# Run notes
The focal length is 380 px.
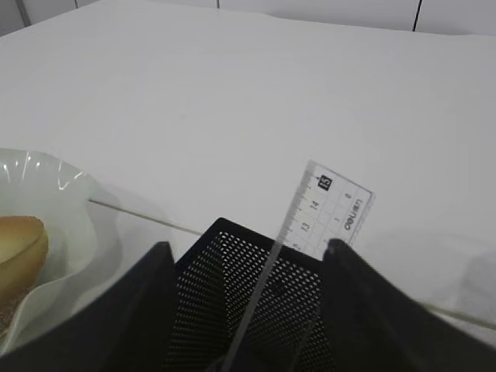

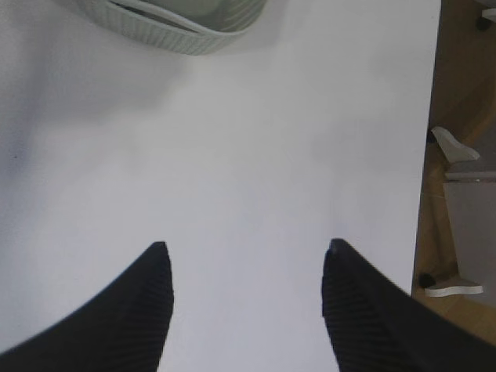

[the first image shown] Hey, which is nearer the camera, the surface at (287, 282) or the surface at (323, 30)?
Closer: the surface at (287, 282)
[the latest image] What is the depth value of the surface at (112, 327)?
Depth: 7.5 cm.
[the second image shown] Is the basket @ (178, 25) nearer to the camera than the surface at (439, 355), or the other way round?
The surface at (439, 355) is closest.
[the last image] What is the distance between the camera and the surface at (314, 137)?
Roughly 39.9 cm.
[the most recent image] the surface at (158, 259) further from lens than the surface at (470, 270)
nope
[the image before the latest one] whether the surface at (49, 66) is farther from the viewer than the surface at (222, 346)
yep
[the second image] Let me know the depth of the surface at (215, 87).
Close to 36.3 cm.
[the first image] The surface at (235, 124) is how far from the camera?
It's 45.6 cm away.
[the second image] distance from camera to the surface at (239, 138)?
I'd estimate 37.1 cm.
